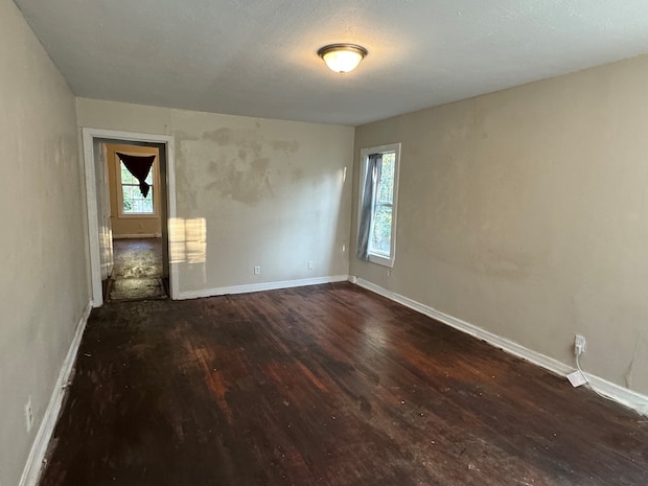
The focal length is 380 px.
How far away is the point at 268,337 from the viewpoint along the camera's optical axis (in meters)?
3.69

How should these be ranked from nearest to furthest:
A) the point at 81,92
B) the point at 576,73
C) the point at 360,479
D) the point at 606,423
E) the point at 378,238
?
the point at 360,479 < the point at 606,423 < the point at 576,73 < the point at 81,92 < the point at 378,238

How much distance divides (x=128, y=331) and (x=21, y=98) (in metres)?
2.41

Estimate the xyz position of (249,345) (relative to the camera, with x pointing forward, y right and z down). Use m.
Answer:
(3.47, -0.69, 0.95)

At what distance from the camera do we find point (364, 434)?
7.37ft

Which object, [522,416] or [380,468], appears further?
[522,416]

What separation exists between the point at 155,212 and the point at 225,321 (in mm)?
7491

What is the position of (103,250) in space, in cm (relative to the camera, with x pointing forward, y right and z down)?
(540, -317, 11)

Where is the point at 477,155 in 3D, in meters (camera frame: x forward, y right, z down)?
(3.73, 1.51, -0.87)

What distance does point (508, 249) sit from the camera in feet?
11.4

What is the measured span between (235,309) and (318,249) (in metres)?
1.72

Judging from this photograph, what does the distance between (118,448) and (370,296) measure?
141 inches

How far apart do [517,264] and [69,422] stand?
3.58m

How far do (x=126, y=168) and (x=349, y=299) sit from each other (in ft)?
25.2

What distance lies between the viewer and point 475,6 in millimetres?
1894

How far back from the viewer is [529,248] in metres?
3.28

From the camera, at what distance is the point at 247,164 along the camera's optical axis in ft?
16.4

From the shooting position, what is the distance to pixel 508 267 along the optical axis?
3473 mm

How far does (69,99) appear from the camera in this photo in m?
3.62

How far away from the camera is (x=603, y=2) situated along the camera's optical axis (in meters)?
1.84

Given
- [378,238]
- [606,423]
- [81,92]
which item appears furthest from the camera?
[378,238]

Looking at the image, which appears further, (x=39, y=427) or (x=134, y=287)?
(x=134, y=287)

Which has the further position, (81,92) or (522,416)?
(81,92)
